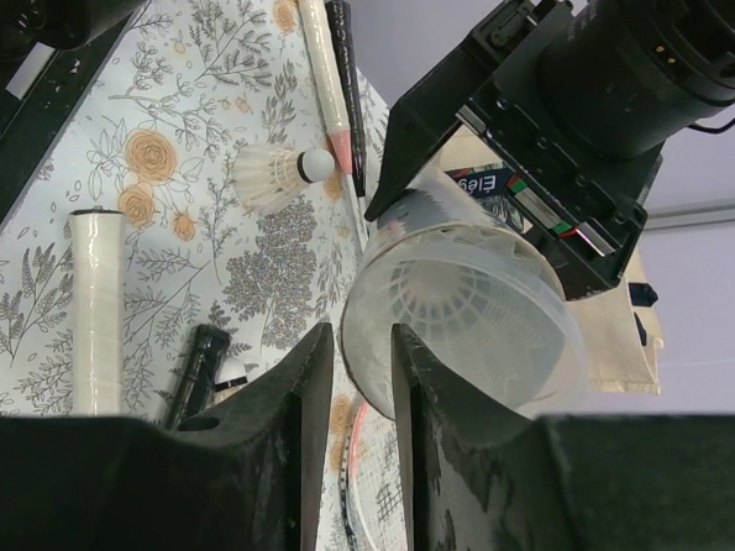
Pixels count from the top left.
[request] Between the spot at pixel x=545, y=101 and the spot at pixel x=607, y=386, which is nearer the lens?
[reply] the spot at pixel x=545, y=101
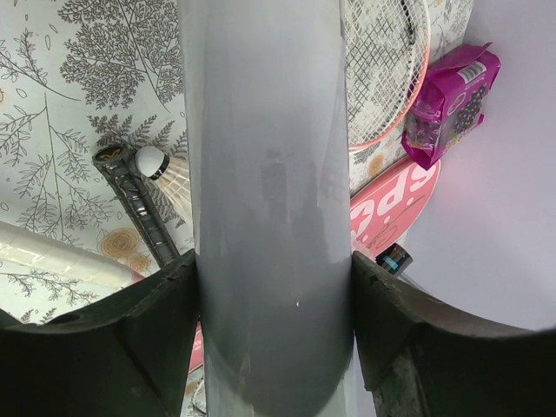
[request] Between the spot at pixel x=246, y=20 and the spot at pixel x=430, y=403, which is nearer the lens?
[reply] the spot at pixel x=430, y=403
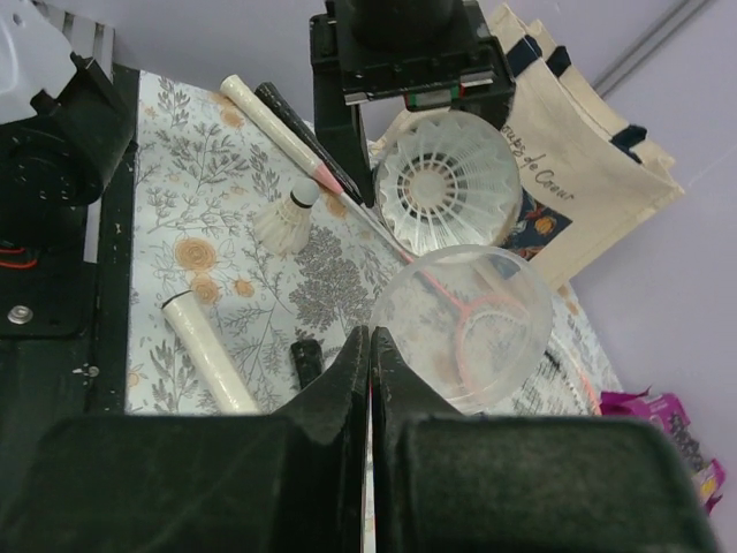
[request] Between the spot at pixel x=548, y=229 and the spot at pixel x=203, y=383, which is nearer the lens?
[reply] the spot at pixel x=203, y=383
